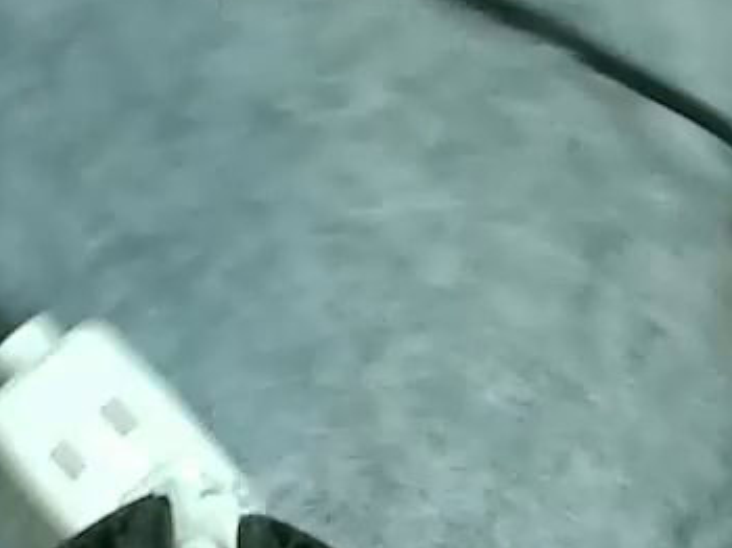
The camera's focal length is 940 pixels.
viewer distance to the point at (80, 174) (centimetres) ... 18
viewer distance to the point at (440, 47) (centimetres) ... 20
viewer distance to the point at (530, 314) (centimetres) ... 19
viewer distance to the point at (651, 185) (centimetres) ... 20
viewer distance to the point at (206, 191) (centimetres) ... 19
